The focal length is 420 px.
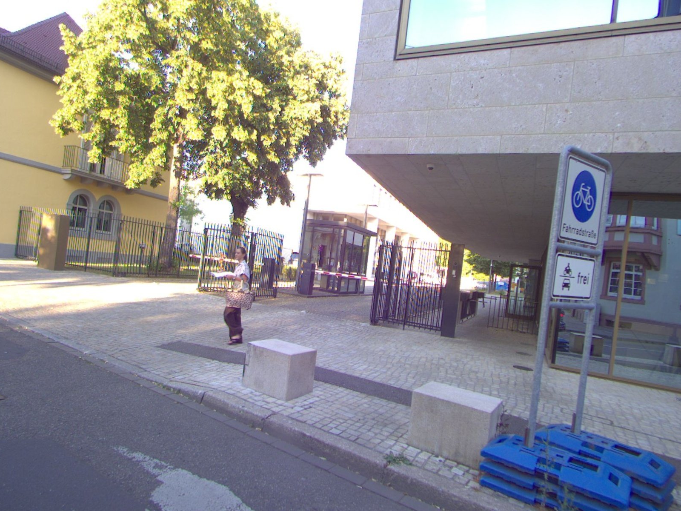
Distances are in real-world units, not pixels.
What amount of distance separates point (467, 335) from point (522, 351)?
1.90 metres

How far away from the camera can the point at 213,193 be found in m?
21.2

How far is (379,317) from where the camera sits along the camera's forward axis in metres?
12.7

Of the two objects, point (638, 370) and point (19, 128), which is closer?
point (638, 370)

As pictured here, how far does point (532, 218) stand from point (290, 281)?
18325 millimetres

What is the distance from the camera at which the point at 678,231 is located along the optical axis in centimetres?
1870

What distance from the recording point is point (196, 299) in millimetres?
11893

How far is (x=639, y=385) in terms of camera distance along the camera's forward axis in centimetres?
676

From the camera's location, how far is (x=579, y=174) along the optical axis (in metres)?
3.27

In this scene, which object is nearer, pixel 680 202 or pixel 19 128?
pixel 680 202

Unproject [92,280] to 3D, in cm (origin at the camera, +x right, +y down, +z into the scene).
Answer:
(-811, 80, 1331)

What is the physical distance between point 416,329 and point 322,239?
31.2 metres

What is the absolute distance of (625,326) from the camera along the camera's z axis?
7.97 meters

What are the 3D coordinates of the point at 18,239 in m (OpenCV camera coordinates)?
(-13.66, -0.64, 17.16)

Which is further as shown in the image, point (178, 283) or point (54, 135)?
point (54, 135)

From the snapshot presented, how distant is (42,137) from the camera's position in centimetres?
1781

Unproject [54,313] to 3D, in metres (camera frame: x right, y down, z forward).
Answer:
(-5.58, 1.09, 7.90)

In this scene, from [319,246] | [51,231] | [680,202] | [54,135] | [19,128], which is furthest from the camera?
[319,246]

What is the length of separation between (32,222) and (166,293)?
1016cm

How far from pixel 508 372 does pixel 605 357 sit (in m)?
6.10

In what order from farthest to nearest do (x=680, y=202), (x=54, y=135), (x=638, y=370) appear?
(x=54, y=135), (x=638, y=370), (x=680, y=202)

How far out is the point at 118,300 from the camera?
10.1 metres

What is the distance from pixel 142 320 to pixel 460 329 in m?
8.31
